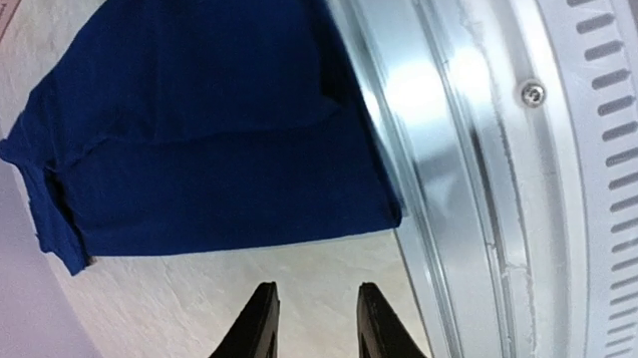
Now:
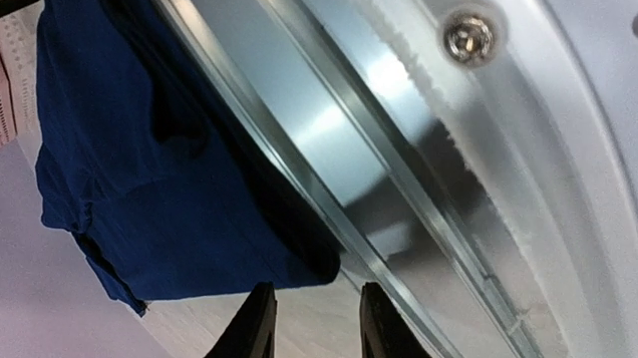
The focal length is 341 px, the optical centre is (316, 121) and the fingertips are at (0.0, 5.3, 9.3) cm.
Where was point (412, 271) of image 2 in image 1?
[445, 220]
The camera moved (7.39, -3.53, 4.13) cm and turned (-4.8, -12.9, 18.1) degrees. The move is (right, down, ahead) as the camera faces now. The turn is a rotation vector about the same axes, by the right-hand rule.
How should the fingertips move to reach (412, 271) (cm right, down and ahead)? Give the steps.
Match in image 1: (445, 220)
Lens distortion: too large to triangulate
Depth by eye ≈ 9.1 cm
Right of the camera ≈ 2.8 cm
Down from the camera ≈ 4.4 cm
From the fingertips = (right, down, depth) - fingertips = (2.8, 4.4, 9.1) - (0.0, 5.3, 9.3) = (2.8, -0.9, -0.2) cm
Between the fingers? maybe
